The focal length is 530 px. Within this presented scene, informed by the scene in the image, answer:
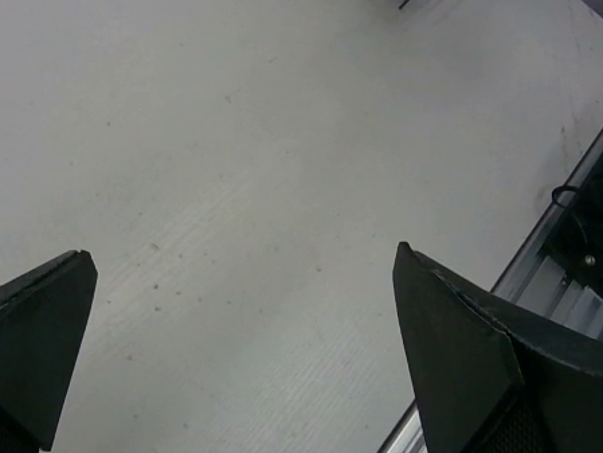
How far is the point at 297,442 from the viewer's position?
362 millimetres

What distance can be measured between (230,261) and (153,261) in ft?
0.183

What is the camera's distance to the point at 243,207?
0.407m

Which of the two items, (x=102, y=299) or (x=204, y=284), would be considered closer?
(x=102, y=299)

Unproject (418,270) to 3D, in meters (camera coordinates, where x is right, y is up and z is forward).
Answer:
(0.030, -0.011, 0.137)

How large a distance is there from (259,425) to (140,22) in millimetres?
338

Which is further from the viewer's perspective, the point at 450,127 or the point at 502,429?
the point at 450,127

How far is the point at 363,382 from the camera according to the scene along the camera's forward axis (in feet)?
1.285

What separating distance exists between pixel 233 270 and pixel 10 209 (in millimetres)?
163

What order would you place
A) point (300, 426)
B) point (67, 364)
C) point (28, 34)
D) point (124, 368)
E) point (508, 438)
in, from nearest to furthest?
point (508, 438)
point (67, 364)
point (124, 368)
point (300, 426)
point (28, 34)

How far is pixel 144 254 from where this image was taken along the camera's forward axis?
37.0 cm

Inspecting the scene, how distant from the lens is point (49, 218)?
356 millimetres

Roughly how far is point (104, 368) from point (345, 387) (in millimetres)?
168

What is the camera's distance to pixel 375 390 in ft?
1.289

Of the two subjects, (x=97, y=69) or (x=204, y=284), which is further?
(x=97, y=69)

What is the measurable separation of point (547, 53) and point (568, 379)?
23.81 inches

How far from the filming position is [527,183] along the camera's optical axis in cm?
51.2

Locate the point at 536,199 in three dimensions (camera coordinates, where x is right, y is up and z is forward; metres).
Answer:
(0.222, 0.026, 0.508)

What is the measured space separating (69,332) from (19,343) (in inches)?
1.05

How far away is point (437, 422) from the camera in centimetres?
12.4

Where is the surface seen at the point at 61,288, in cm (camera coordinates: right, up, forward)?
(-5.9, -1.5, 12.6)

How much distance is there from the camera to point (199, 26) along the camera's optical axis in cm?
45.3

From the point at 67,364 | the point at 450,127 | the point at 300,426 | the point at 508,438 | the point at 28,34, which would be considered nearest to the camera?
the point at 508,438
